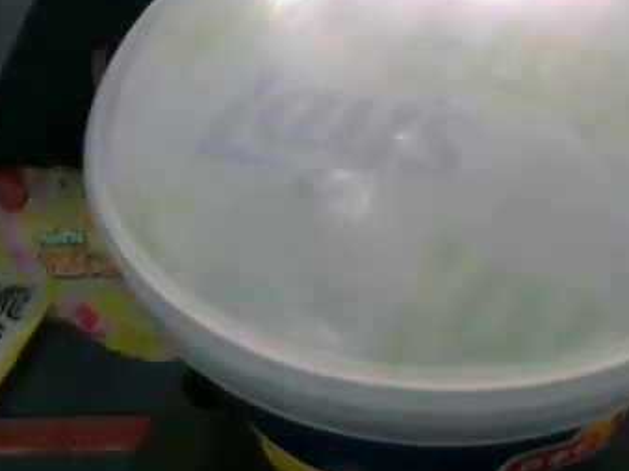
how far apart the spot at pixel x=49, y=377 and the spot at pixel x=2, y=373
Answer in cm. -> 3.9 cm
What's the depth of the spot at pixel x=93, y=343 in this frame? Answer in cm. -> 60.1 cm
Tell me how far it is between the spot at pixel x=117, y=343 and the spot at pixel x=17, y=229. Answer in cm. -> 12.5 cm
